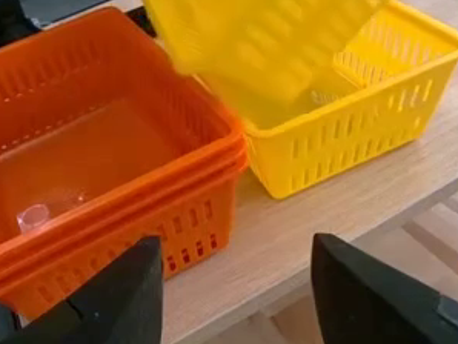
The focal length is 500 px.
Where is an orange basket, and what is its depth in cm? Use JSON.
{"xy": [71, 128], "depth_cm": 31.5}
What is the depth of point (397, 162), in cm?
25.9
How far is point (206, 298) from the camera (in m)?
0.219
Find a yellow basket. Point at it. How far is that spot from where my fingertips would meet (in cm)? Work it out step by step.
Where the fingertips would meet: at (247, 256), depth ~ 10.9 cm
Yellow basket: at (403, 54), depth ~ 26.4 cm
Ahead = object depth - fingertip depth = 26.4 - 10.9 = 15.5 cm
Right of the fingertips ~ 9.8 cm
Down from the fingertips ~ -8.1 cm
Total distance = sqrt(ahead**2 + right**2 + down**2) = sqrt(15.5**2 + 9.8**2 + (-8.1)**2) = 20.0 cm
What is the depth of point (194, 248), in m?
0.222
